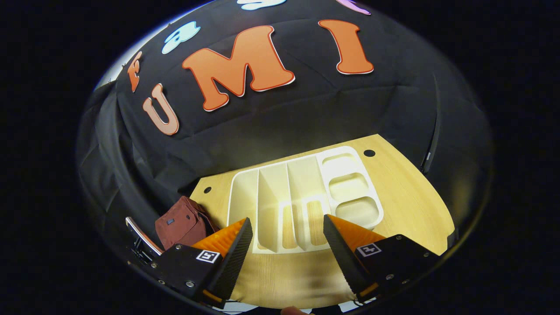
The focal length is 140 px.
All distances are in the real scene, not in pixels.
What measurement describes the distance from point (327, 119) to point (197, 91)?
52.6cm

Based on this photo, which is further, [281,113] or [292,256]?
[281,113]

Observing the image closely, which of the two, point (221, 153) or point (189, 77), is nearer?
point (189, 77)

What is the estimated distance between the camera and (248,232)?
0.12 metres

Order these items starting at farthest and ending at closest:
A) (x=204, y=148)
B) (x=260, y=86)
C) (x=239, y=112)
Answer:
1. (x=204, y=148)
2. (x=239, y=112)
3. (x=260, y=86)

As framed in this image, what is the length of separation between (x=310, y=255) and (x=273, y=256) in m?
0.11

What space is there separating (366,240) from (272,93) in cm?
48.9

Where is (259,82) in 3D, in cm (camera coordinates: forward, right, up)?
(38.8, -7.1, 29.3)

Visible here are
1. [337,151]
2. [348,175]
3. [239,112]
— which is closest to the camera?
[348,175]

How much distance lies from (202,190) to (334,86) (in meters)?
0.87

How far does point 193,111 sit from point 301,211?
1.970 feet

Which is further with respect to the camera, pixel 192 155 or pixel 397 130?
pixel 192 155

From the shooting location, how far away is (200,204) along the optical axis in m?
0.62

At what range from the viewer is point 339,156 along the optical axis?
1.057ft

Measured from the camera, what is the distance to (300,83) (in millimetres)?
394

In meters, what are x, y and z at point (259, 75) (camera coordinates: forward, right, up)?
(0.370, -0.071, 0.311)

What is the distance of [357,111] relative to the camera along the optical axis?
47.5 cm

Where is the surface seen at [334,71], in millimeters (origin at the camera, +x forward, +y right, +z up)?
(348, 173, 334)

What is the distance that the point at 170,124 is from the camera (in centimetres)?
51.0

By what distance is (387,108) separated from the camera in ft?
1.43

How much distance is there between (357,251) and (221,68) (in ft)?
1.84

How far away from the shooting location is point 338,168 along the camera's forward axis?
304mm

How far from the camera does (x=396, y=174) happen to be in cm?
38.0
